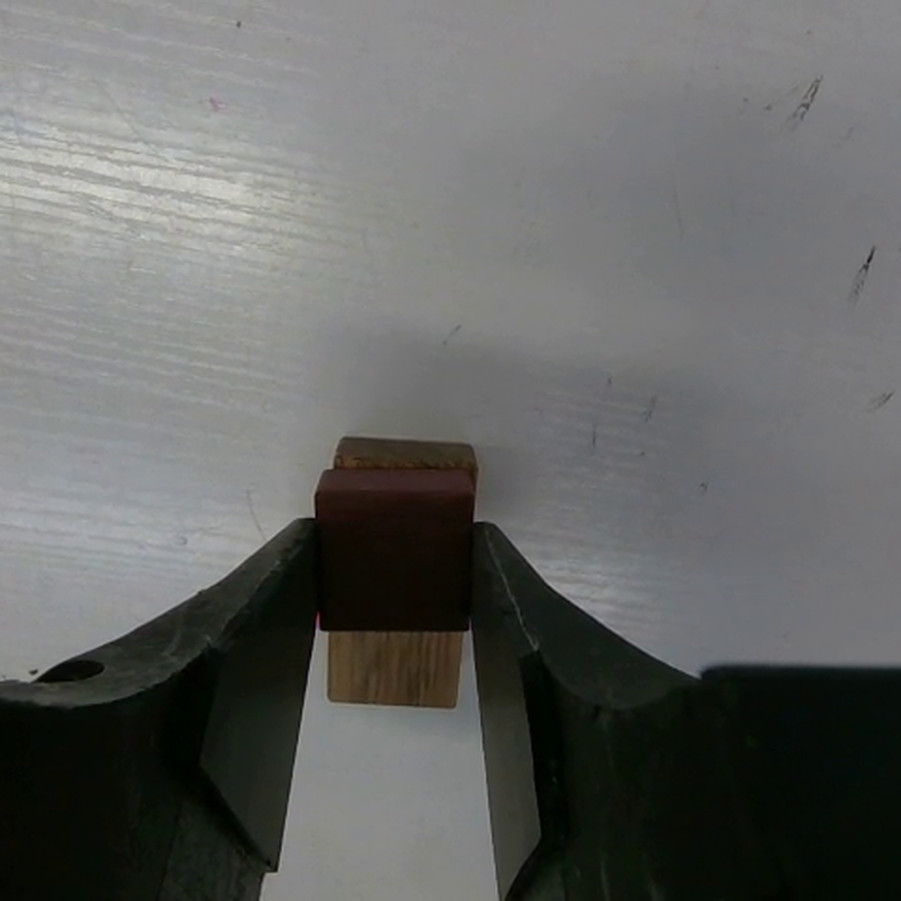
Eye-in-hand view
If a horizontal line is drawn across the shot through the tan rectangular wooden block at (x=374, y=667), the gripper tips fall above it.
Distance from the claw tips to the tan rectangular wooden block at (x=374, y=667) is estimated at 3 centimeters.
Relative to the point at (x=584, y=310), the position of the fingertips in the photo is lower.
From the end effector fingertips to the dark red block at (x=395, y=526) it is 1 centimeter.
